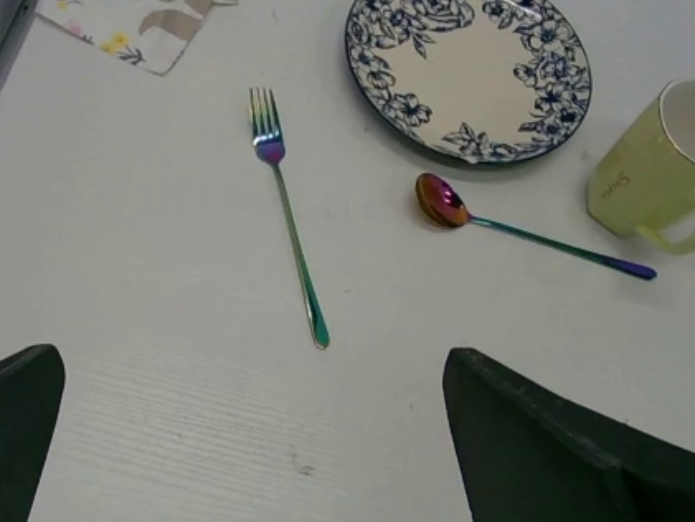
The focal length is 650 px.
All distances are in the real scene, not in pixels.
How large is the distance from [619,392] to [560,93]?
10.10 inches

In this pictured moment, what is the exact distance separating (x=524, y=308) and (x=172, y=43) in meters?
0.352

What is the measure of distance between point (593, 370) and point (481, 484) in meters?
0.395

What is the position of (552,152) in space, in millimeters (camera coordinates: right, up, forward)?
(170, 90, 564)

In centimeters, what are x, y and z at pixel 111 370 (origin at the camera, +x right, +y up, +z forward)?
(-15.7, -7.3, 41.2)

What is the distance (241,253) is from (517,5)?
1.155 feet

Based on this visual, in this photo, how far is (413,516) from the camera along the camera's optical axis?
416 millimetres

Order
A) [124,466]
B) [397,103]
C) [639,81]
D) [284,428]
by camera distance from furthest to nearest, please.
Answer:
[639,81]
[397,103]
[284,428]
[124,466]

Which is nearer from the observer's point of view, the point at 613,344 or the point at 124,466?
the point at 124,466

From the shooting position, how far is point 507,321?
0.490m

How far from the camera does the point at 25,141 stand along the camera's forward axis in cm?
46.6

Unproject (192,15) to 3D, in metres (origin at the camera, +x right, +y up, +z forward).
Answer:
(-0.133, 0.209, 0.546)

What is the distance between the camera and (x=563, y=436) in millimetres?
93

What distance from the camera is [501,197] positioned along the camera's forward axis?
0.535 meters

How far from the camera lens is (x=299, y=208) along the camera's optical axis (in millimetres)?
492

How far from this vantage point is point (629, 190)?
494mm

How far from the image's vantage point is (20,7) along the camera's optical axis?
52.2 centimetres

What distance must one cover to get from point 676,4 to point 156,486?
2.155 ft

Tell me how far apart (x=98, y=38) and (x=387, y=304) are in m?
0.320

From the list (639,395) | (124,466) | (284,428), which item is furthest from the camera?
(639,395)

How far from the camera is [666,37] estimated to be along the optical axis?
0.653m

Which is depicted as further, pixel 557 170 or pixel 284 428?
pixel 557 170

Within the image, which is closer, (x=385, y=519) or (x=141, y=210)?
(x=385, y=519)
